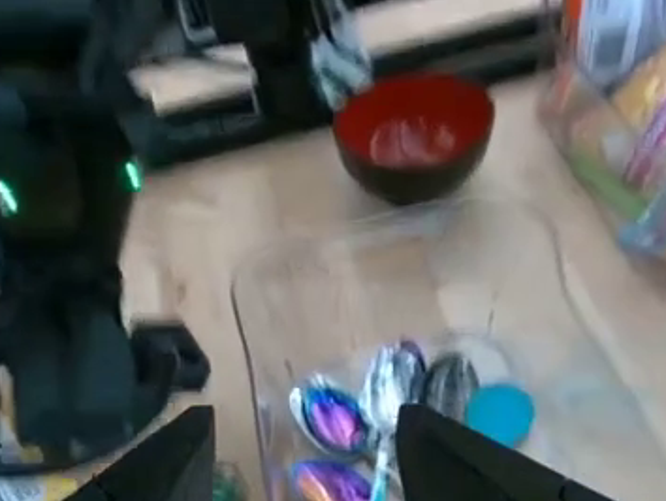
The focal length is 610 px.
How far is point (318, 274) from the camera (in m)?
0.46
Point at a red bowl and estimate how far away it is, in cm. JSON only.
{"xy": [412, 125], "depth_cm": 47.4}
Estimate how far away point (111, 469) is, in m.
0.08
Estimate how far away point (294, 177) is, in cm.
52.7
